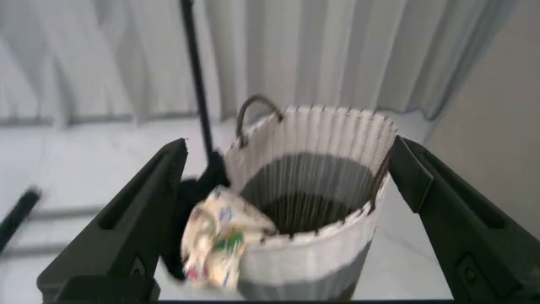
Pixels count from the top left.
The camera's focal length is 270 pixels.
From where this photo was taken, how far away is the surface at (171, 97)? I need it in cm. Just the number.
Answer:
143.4
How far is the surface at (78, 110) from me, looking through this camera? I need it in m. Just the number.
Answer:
1.419
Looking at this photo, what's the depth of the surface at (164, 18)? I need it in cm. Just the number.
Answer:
120.7
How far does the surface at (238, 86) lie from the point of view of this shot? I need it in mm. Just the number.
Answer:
1323
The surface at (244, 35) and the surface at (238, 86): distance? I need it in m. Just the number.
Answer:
0.252
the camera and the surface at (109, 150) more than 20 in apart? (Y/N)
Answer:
Y
